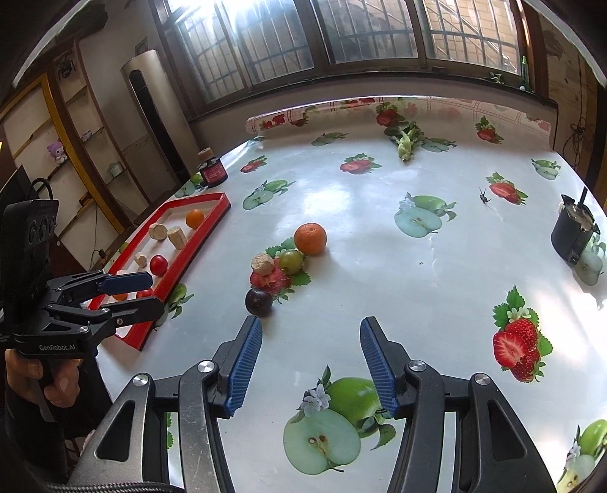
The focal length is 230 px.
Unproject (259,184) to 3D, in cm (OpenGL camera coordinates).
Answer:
(-10.0, 15.2, -43.8)

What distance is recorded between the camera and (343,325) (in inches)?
7.94

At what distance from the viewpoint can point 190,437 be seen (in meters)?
0.043

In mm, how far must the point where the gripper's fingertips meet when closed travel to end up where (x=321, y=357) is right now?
73

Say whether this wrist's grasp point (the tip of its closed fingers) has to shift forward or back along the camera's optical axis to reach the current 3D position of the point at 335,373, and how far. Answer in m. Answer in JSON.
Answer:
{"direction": "forward", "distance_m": 0.044}

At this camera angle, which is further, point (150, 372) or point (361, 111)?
point (361, 111)

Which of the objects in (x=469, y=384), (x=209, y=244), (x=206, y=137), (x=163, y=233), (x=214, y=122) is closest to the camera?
(x=469, y=384)

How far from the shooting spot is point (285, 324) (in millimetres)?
217

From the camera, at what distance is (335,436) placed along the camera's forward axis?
0.452 feet

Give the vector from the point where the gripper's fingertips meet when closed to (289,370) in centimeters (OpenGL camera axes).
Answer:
(-1.8, -5.7, -5.5)

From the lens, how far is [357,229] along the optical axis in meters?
0.279

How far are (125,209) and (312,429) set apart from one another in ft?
7.631

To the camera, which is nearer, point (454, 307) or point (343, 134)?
point (454, 307)

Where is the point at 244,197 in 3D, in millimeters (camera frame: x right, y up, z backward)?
(-124, 122, -420)

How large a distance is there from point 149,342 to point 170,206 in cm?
33.7

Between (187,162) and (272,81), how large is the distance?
1.014m

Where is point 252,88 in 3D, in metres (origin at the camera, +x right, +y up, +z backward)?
(-0.445, 1.349, -1.414)

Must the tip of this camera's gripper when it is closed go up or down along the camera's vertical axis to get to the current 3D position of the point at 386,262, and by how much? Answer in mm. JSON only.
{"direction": "up", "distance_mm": 35}

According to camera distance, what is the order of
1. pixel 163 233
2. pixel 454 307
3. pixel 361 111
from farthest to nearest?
1. pixel 361 111
2. pixel 163 233
3. pixel 454 307

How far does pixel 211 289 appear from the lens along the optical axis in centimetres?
27.3

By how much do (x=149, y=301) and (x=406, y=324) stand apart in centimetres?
20.8

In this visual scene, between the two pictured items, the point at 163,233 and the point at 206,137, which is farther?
the point at 206,137

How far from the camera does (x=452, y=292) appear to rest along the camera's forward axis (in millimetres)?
190

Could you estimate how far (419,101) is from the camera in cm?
43.0

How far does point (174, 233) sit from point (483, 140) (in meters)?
0.668

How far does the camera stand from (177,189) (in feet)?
6.176

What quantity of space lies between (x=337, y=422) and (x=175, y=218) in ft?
1.595
